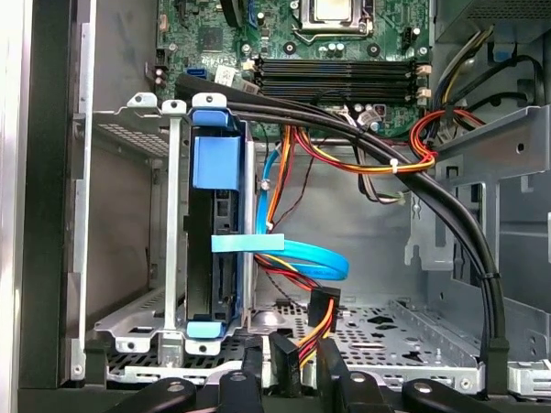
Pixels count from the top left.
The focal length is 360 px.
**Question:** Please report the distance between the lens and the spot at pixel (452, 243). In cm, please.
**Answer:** 27.6 cm

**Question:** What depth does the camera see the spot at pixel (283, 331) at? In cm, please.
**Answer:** 25.2 cm

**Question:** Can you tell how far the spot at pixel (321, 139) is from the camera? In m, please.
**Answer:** 0.333 m

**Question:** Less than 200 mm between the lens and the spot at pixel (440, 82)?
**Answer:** nope

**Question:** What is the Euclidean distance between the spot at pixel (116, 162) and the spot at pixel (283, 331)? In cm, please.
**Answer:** 16.9 cm

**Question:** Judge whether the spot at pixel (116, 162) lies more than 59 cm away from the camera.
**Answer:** nope

